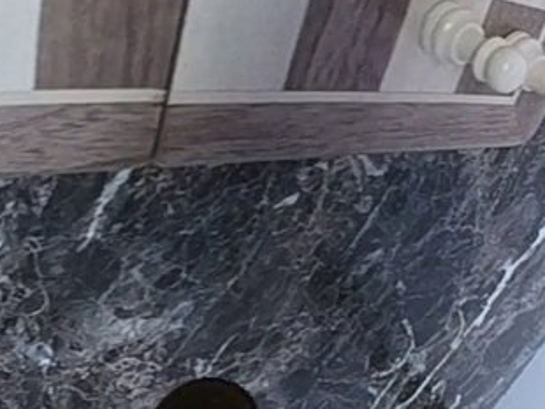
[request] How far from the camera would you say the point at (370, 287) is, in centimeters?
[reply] 26.6 centimeters
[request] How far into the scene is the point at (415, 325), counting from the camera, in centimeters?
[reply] 31.8 centimeters
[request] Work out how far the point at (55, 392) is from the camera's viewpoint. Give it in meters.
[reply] 0.213 meters
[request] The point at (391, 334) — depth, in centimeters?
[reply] 31.2 centimeters
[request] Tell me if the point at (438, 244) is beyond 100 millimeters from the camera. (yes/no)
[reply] yes
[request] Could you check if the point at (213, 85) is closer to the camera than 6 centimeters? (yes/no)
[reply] no
